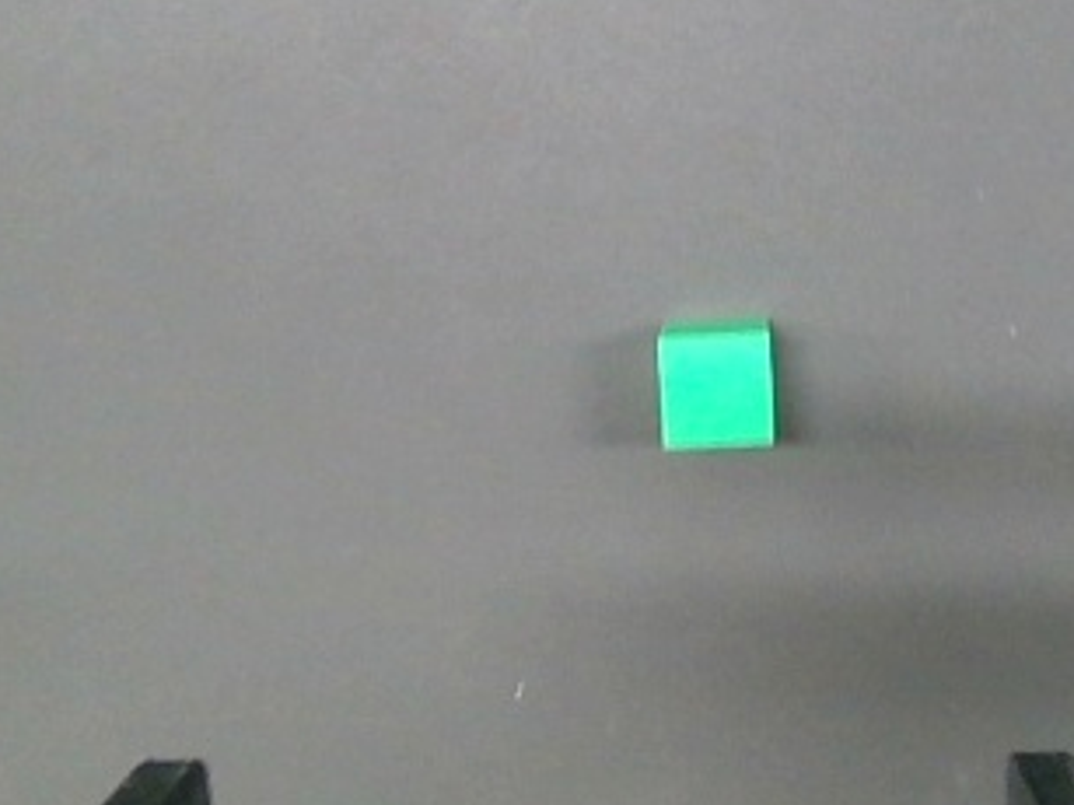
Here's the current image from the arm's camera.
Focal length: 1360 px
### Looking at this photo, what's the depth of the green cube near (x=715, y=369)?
The green cube near (x=715, y=369) sits about 0.429 metres away.

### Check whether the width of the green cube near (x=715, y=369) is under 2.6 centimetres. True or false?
False

